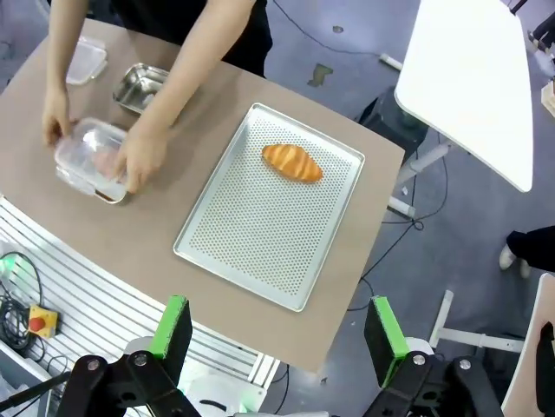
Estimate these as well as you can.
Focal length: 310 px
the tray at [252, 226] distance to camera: 684 mm
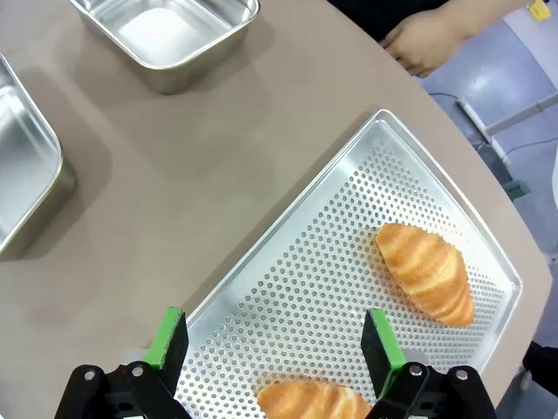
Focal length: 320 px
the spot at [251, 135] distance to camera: 280 mm
